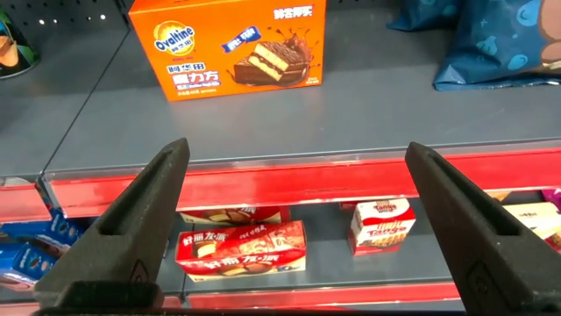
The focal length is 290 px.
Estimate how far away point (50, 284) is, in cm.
6.1
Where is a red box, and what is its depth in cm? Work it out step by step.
Position in the image: (258, 249)
Edge pixels: (176, 258), (305, 245)
Span in the image = sqrt((305 - 176)^2 + (258 - 245)^2) = 130 px
Actual span ≈ 23.9 cm
Depth = focal length * actual span / span in the image = 290 * 23.9 / 130 = 53.3 cm
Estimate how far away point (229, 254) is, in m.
0.524
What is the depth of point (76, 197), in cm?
27.2
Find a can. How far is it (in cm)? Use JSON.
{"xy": [18, 55], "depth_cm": 38.4}
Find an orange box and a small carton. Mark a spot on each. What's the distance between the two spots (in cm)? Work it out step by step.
Orange box: at (226, 46), depth ≈ 28.1 cm
Small carton: at (240, 216), depth ≈ 62.8 cm
Gap across the image ≈ 24.0 cm
Depth gap = 62.8 - 28.1 = 34.7 cm
Total distance = sqrt(gap across the image^2 + depth gap^2) = sqrt(24.0^2 + 34.7^2) = 42.2 cm
